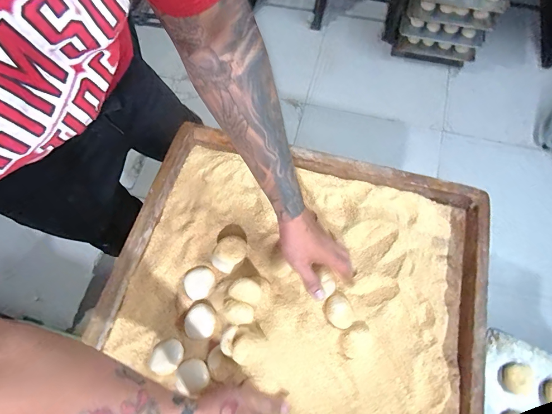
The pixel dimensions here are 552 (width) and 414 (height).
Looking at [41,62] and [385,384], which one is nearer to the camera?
[41,62]

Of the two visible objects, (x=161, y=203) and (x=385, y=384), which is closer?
(x=385, y=384)

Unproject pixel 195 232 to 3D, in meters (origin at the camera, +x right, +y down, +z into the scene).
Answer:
(-0.146, 0.046, 0.582)

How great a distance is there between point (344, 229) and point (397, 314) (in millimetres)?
167

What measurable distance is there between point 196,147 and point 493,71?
55.68 inches

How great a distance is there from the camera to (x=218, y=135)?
0.628m

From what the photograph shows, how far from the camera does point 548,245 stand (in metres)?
1.130

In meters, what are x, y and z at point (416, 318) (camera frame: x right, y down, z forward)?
(0.231, 0.184, 0.528)

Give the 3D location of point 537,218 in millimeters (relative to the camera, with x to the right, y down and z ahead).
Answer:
(955, 42, 1171)

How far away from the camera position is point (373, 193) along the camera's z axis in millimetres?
611

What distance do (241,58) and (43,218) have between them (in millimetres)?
469

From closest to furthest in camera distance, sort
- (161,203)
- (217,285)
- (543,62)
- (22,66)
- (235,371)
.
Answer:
1. (22,66)
2. (235,371)
3. (217,285)
4. (161,203)
5. (543,62)

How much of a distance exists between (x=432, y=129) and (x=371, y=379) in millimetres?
1137

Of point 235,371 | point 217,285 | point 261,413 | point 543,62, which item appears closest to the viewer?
point 261,413

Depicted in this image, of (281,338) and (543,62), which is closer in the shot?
(281,338)

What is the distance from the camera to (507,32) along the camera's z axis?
1.466 m

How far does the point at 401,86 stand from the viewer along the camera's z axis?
56.70 inches

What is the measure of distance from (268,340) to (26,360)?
28.7 centimetres

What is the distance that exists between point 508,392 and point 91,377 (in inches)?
25.65

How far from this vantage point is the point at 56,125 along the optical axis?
287mm

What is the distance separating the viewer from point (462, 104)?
135.7 cm

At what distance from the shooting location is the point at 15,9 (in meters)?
0.204

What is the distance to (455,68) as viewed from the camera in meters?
1.371
